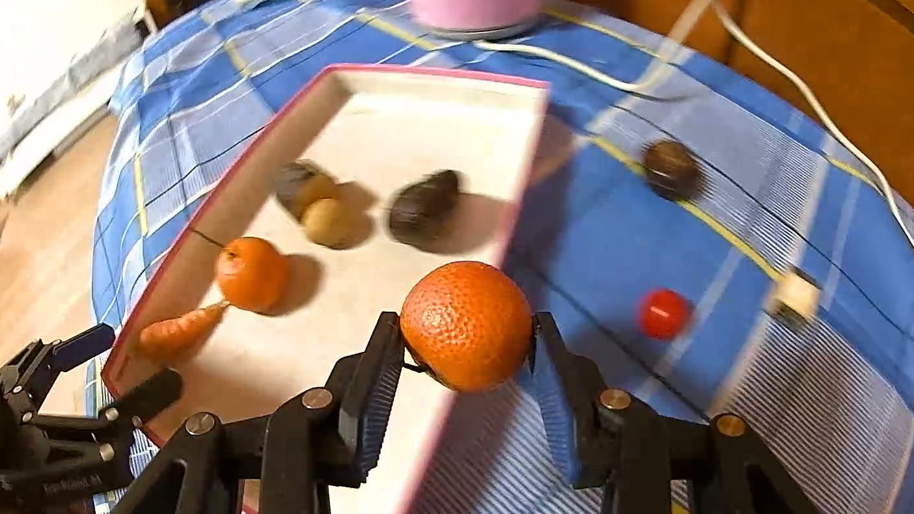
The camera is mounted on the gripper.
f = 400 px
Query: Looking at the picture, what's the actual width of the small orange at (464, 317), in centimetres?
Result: 3.7 centimetres
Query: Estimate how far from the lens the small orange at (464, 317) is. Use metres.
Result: 0.101 metres
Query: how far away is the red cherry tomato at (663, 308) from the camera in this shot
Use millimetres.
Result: 175 millimetres
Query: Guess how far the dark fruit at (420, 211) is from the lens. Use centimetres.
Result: 19.8 centimetres
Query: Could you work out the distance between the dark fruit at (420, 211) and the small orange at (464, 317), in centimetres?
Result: 10.3 centimetres
